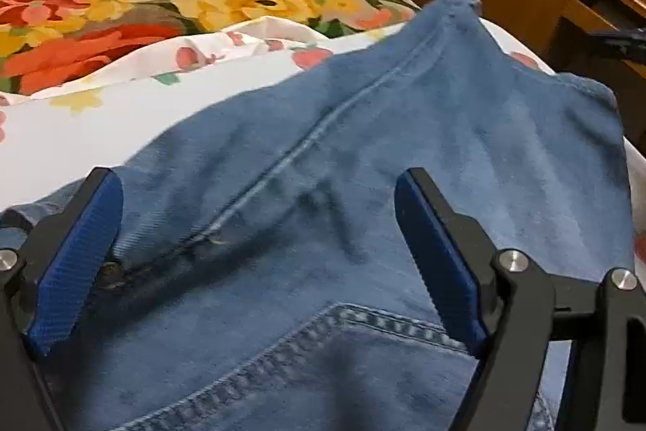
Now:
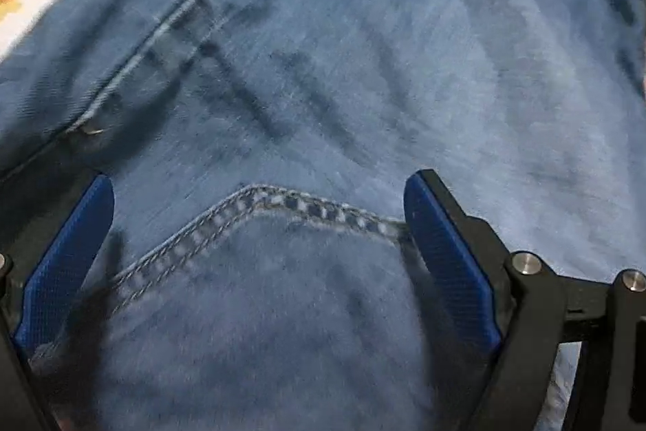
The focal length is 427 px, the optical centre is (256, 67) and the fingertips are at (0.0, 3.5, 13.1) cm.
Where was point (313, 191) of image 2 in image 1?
[389, 309]
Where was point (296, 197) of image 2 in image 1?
[376, 315]
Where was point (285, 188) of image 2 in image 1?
[366, 307]
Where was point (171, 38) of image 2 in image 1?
[293, 171]
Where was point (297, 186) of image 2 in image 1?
[376, 306]
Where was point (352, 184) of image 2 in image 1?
[420, 304]
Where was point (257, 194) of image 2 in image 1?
[344, 311]
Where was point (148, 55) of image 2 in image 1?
[272, 182]
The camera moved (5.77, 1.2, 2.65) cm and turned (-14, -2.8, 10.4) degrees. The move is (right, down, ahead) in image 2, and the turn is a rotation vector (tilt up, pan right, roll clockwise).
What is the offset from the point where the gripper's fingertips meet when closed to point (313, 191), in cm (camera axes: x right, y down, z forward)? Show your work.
Same point in image 1: (389, 309)
Lens distortion: too large to triangulate
Estimated depth ≈ 13.9 cm
Right of the camera ≈ 1.9 cm
Down from the camera ≈ 4.2 cm
From the fingertips = (right, down, depth) − fingertips = (1.9, 4.2, 13.9) − (0.0, 3.5, 13.1) = (1.9, 0.7, 0.8) cm
Between the fingers? maybe
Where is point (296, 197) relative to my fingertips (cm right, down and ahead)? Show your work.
Same point in image 1: (376, 315)
Lens distortion: too large to triangulate
Estimated depth ≈ 13.7 cm
Right of the camera = (x − centre x) × depth / focal length = (296 − 256) × 13.7 / 427 = 1.3 cm
Down from the camera = (y − centre y) × depth / focal length = (197 − 67) × 13.7 / 427 = 4.2 cm
From the fingertips = (right, down, depth) − fingertips = (1.3, 4.2, 13.7) − (0.0, 3.5, 13.1) = (1.3, 0.7, 0.6) cm
Between the fingers? yes
